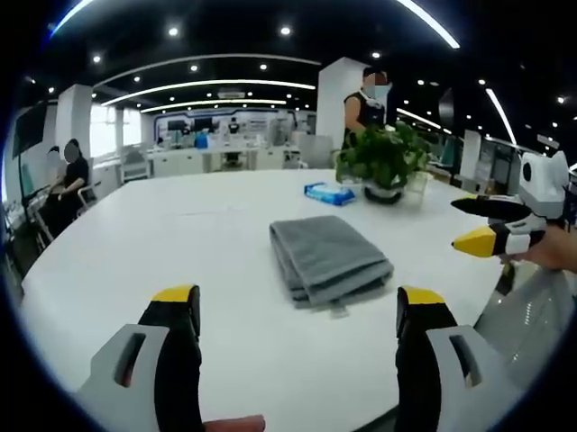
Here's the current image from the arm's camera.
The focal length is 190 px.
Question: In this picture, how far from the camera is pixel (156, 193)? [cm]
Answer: Pixel (156, 193) is at a depth of 68 cm.

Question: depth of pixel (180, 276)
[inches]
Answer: The distance from the camera to pixel (180, 276) is 11 in.

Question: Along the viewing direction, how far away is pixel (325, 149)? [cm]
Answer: In this image, the depth of pixel (325, 149) is roughly 250 cm.

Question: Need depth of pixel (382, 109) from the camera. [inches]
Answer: In this image, the depth of pixel (382, 109) is roughly 55 in.

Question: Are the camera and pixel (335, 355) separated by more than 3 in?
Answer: Yes

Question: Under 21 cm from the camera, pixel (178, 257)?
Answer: No

